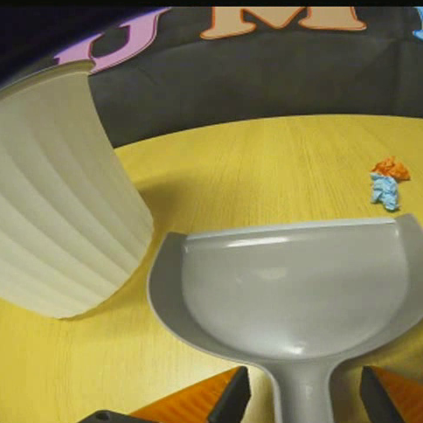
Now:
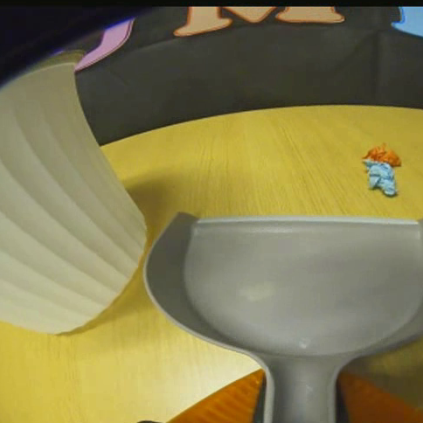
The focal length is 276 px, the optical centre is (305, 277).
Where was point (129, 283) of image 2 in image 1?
[130, 279]
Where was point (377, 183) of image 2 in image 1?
[379, 198]
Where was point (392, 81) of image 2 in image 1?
[416, 93]
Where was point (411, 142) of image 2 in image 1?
out of view
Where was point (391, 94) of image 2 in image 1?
[414, 106]
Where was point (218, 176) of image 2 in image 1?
[228, 182]
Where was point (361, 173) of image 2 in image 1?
[366, 186]
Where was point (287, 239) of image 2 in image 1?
[276, 249]
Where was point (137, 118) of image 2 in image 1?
[162, 119]
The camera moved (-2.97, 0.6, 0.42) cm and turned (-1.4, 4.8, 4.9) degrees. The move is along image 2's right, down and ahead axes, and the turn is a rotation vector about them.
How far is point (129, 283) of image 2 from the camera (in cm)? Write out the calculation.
Match in image 1: (130, 279)
Lens distortion: too large to triangulate
Depth ≈ 20.0 cm
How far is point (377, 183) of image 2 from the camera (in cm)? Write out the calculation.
Match in image 1: (379, 198)
Lens distortion: too large to triangulate
Depth ≈ 27.8 cm
